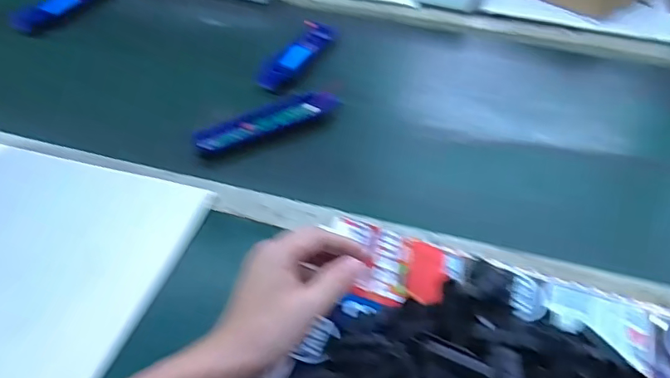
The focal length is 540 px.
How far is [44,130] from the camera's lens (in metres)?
0.657

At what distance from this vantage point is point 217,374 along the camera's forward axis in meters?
0.344

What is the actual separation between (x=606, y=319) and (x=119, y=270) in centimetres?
56.7

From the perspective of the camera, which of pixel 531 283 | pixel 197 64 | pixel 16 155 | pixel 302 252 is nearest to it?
pixel 302 252

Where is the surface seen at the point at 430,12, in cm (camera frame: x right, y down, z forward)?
(14.9, -27.7, 82.4)

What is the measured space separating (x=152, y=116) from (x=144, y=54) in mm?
101

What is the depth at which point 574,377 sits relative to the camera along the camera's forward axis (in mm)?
335

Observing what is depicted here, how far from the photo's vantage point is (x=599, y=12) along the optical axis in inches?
31.29

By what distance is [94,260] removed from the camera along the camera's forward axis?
2.196ft

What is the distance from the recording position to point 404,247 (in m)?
0.481

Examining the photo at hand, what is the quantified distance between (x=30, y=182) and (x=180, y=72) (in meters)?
0.343

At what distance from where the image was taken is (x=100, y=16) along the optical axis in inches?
33.48

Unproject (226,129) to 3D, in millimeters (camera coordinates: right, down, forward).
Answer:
(-123, -68, 611)

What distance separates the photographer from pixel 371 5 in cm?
82.7

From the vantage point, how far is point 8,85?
23.60 inches

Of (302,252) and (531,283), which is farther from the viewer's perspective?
(531,283)

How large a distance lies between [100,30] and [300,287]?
24.97 inches

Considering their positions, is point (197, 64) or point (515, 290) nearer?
point (515, 290)

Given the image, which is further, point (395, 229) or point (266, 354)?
point (395, 229)

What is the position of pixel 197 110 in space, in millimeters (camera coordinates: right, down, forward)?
(-229, -130, 900)

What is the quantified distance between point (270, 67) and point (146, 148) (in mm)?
273

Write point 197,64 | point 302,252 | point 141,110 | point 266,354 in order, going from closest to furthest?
point 266,354 < point 302,252 < point 141,110 < point 197,64

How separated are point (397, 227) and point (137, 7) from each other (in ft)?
2.155
